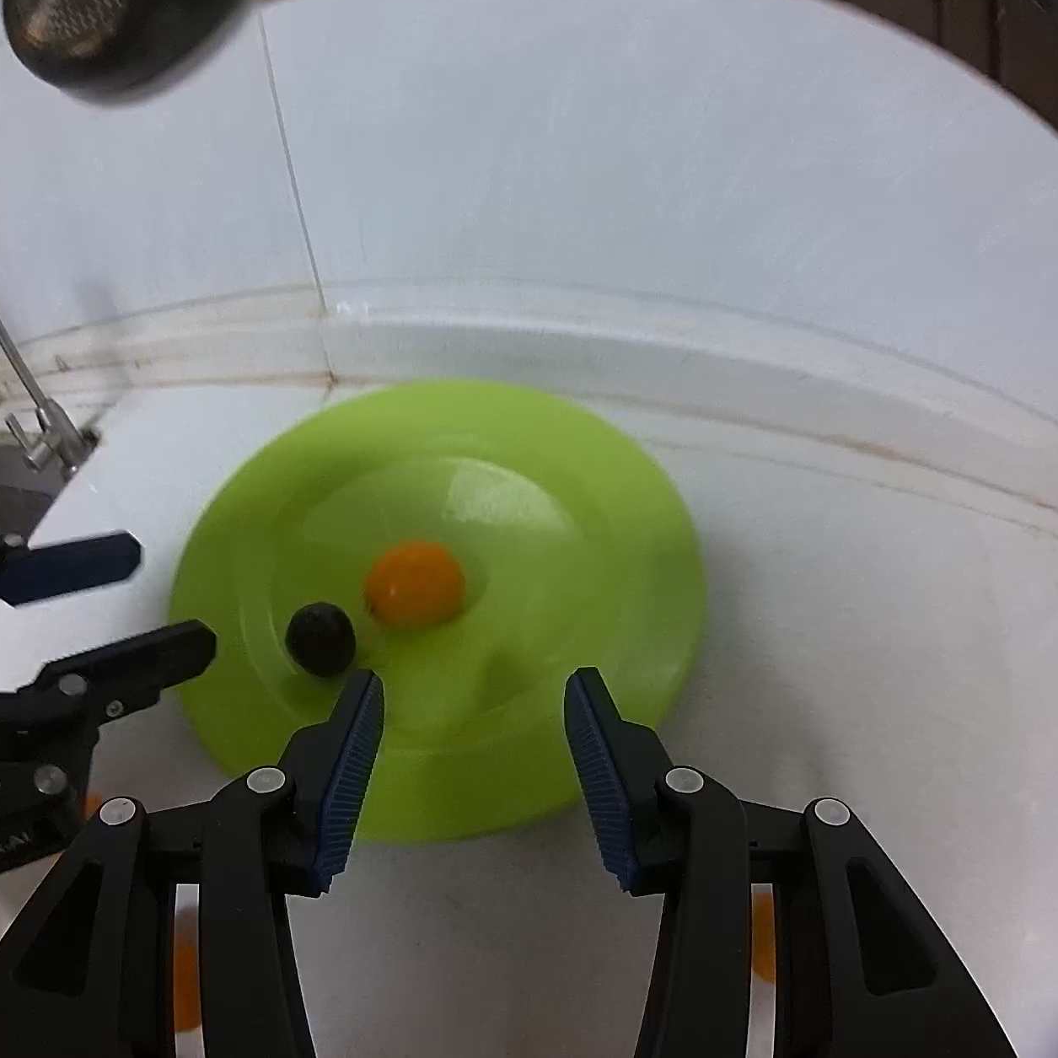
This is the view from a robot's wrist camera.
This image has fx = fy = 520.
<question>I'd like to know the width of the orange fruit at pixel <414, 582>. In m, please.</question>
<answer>0.039 meters</answer>
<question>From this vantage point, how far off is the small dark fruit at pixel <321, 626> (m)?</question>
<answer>0.174 meters</answer>
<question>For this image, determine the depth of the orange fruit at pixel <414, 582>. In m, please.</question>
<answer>0.187 meters</answer>
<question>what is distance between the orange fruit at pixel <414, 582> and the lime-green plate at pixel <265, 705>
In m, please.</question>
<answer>0.072 meters</answer>
